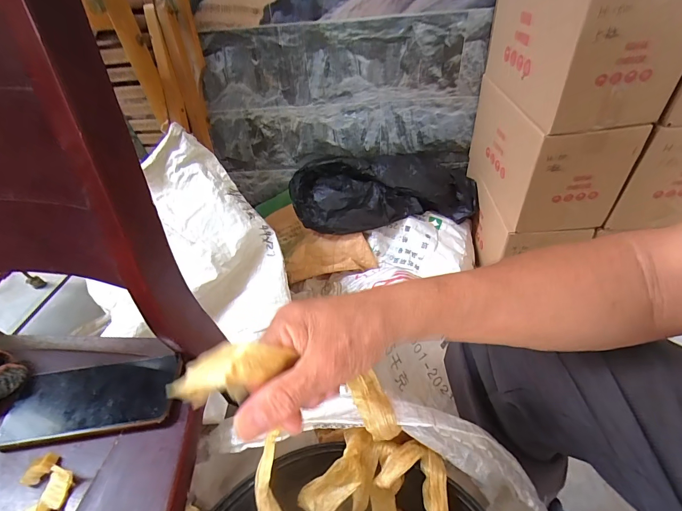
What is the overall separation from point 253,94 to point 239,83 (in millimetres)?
42

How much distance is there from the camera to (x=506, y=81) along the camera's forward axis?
2.527ft

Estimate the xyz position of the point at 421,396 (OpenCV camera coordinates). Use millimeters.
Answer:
(107, 189, 463)

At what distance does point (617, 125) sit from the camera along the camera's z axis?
640 mm

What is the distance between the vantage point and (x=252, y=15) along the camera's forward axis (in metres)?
0.771

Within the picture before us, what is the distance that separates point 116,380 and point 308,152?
0.851 metres

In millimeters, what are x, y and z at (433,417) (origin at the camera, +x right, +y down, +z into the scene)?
(87, 152, 325)

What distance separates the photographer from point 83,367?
0.381 meters

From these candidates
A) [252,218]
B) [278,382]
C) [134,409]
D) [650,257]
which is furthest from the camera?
[252,218]

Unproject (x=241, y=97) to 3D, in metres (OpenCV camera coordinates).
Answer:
(-0.267, -0.426, 0.934)

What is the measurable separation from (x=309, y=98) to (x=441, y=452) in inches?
34.82

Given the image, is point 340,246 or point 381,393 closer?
point 381,393

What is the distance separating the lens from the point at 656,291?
0.269 metres

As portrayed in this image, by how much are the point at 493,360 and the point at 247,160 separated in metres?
0.953

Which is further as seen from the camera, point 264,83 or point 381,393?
point 264,83

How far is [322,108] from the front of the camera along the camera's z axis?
96.5cm

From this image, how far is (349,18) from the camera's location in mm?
819

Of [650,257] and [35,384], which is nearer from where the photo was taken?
[650,257]

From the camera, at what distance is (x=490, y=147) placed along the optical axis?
2.968 ft

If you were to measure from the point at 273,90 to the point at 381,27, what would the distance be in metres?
0.312

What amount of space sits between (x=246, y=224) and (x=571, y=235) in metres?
0.743

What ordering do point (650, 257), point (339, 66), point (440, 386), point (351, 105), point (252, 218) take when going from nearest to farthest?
point (650, 257) < point (440, 386) < point (252, 218) < point (339, 66) < point (351, 105)

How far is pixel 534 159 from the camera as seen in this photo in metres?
0.707
